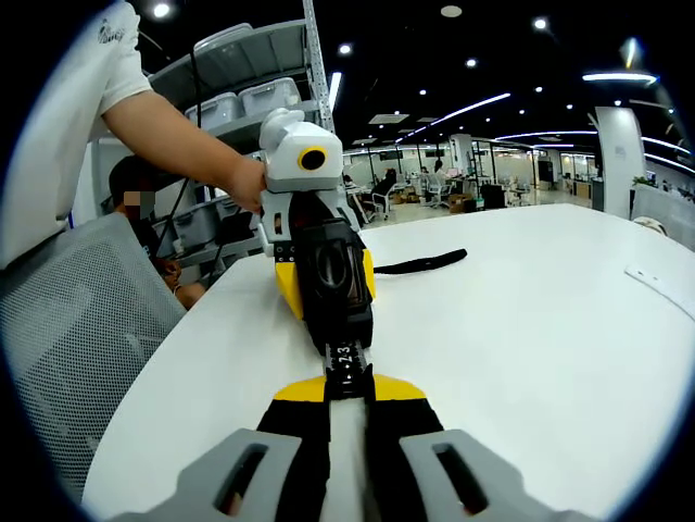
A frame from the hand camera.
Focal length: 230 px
Question: What's the extra depth of pixel (540, 281) beyond pixel (196, 381) in inches? Number only.
Answer: 1.8

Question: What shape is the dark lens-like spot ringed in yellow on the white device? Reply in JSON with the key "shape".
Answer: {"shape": "round"}

Question: Which of these is closer to the viewer: pixel (287, 243) or pixel (428, 143)?
Answer: pixel (287, 243)

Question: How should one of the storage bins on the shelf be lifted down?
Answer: With both hands, keeping it level

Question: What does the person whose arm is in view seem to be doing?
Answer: Holding a gripper device over a table

Question: Which of these is closer to the viewer: pixel (251, 149) or pixel (454, 211)?
Answer: pixel (251, 149)

Question: pixel (438, 158) or the spot at (345, 364) nearer to camera
Answer: spot at (345, 364)

